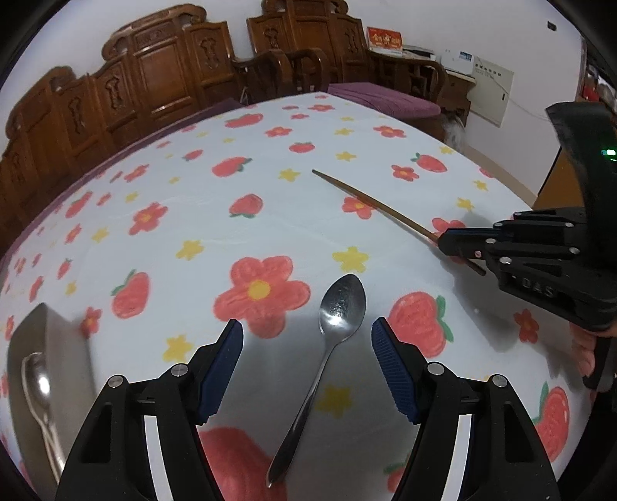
[request] How much more remote from the camera is the spot at pixel (335, 99) than the spot at pixel (340, 157) (m)?
[reply] 0.189
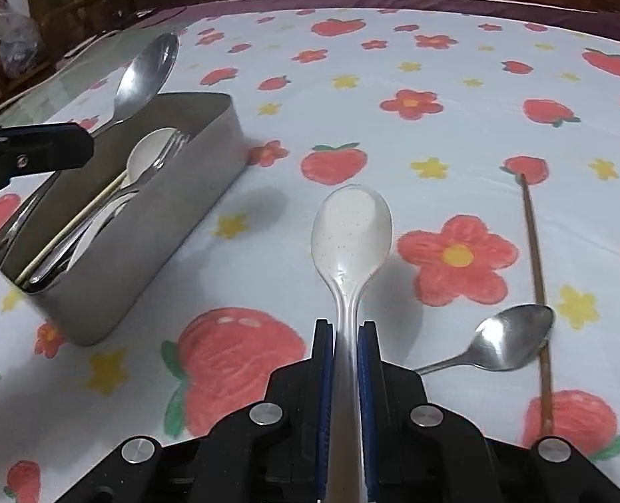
[request] How much more remote from the camera is the spot at pixel (194, 57) than the spot at pixel (148, 420) (m)?
[reply] 0.369
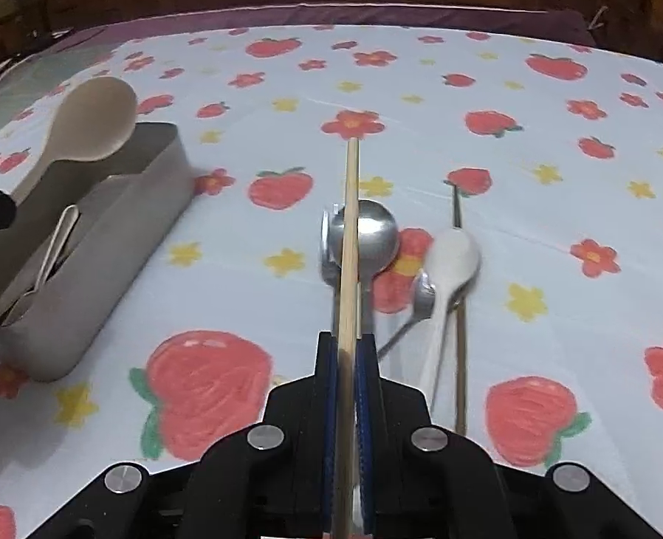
[request] How much more remote from the camera is the spot at pixel (277, 182) than the spot at pixel (588, 224) (m)?
[reply] 0.070
